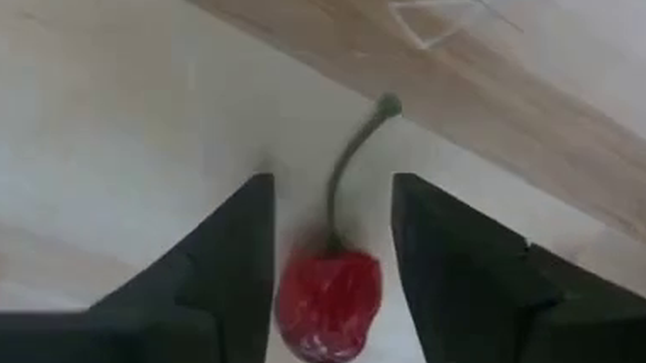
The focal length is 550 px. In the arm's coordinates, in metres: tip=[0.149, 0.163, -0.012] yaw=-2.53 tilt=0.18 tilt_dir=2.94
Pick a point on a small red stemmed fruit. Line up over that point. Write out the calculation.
Small red stemmed fruit: pixel (329, 297)
Spot straight below the gripper: (331, 183)
Offset right in the picture ≈ -0.002 m
Offset up in the picture ≈ -0.017 m
Picture right, in the arm's axes = (cos(yaw), sin(yaw)) = (cos(-2.53), sin(-2.53)) = (-0.819, -0.574)
Picture up, in the arm's axes = (-sin(yaw), cos(yaw)) = (0.574, -0.819)
Move = offset right · picture right + offset up · picture up = -0.002 · (-0.819, -0.574) + (-0.017) · (0.574, -0.819) = (-0.008, 0.015) m
Goal = tip + move = (0.149, 0.163) + (-0.008, 0.015) = (0.141, 0.178) m
Distance to move = √((-0.008)² + 0.015²) = 0.017 m
Already lined up (within 0.02 m)? 0.017 < 0.02, so yes
